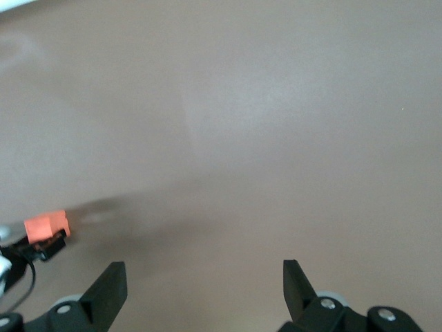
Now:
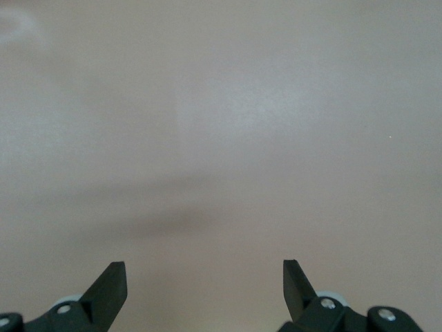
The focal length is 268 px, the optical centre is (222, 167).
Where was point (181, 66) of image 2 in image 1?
[183, 66]
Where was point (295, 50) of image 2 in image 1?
[295, 35]
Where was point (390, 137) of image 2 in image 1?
[403, 109]
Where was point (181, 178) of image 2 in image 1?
[198, 177]
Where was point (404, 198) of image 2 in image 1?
[425, 169]
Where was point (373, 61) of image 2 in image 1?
[376, 35]
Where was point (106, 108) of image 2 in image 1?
[115, 117]
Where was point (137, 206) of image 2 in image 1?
[157, 211]
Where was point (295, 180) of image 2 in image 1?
[311, 165]
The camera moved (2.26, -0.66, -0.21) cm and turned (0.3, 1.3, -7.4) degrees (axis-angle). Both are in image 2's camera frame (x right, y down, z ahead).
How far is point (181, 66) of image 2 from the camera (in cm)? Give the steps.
Same point in image 1: (183, 66)
Lens distortion: small
With the camera's turn undone = (183, 66) rotated by (-0.3, -1.3, 7.4) degrees = (190, 63)
Disparity in x = 190 - 181 = 9 px, too small to triangulate
Depth ≈ 61.5 cm
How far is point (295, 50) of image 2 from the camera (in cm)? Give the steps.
Same point in image 1: (295, 35)
Lens distortion: small
With the camera's turn undone = (295, 35) rotated by (-0.3, -1.3, 7.4) degrees = (304, 48)
Disparity in x = 304 - 295 = 9 px, too small to triangulate
Depth ≈ 61.2 cm
